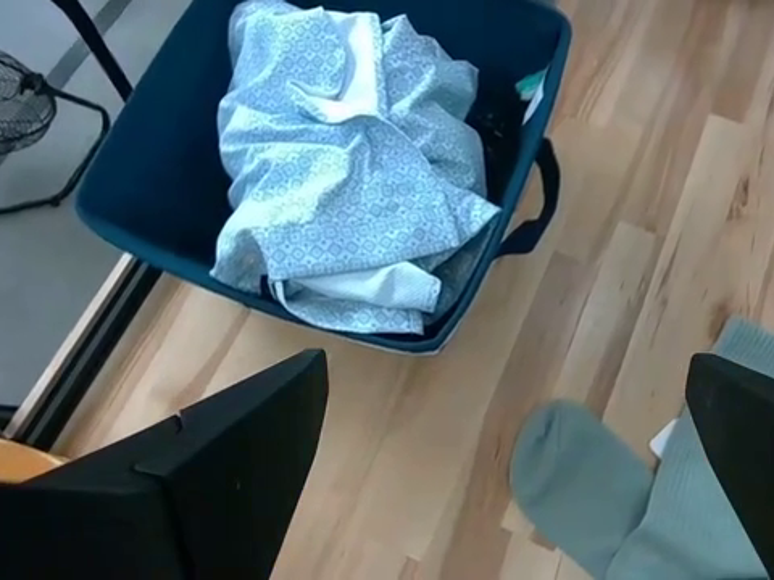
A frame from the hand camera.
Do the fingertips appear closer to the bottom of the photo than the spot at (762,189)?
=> yes
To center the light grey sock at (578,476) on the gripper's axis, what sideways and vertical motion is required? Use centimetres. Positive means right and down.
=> 8.0, 21.7
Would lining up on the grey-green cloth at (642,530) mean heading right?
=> yes
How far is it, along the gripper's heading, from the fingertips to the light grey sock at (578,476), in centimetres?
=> 23.7
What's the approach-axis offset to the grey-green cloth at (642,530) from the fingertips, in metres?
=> 0.212
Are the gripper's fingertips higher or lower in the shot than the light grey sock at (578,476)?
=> higher
